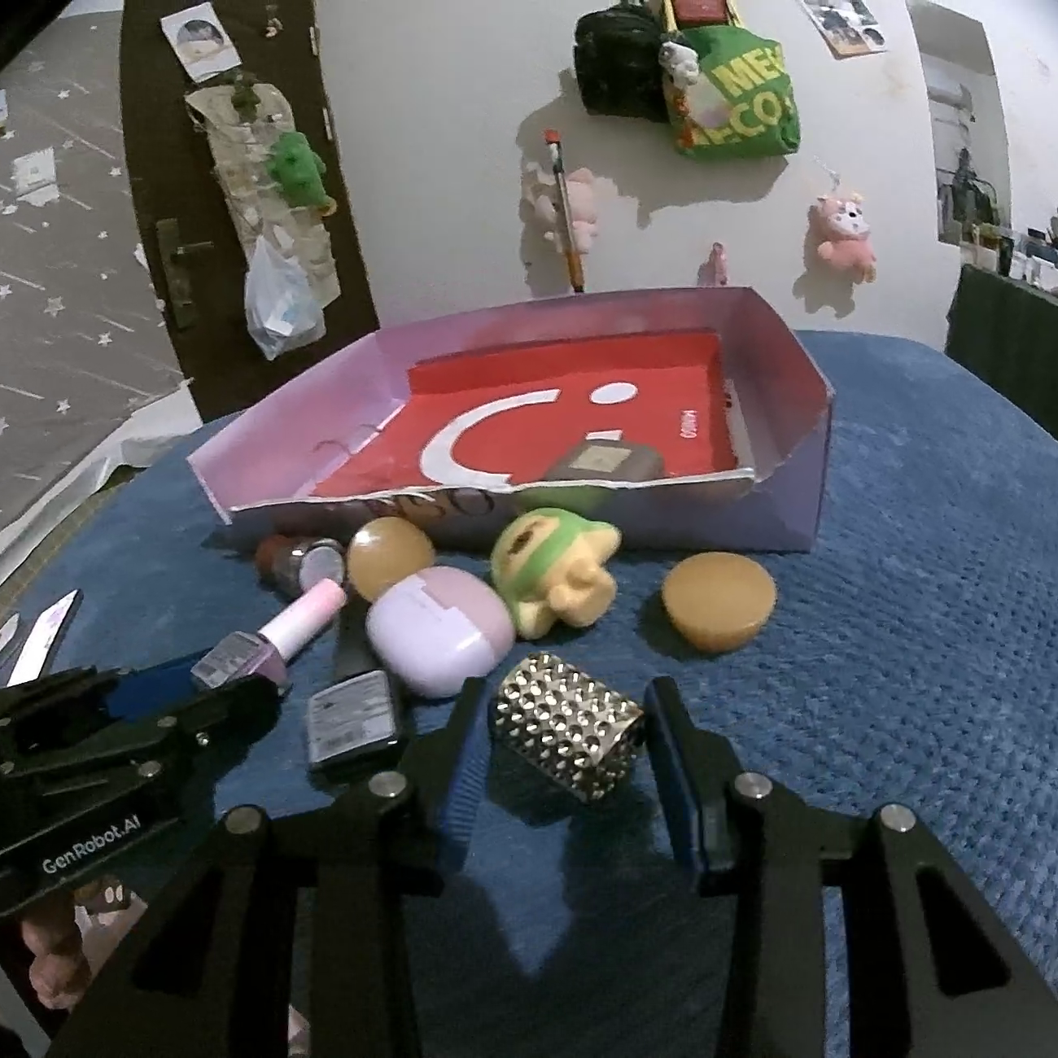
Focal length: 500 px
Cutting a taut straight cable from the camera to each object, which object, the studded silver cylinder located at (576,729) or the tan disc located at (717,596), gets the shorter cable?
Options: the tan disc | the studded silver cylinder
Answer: the studded silver cylinder
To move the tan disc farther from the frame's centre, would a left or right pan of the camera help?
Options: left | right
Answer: left
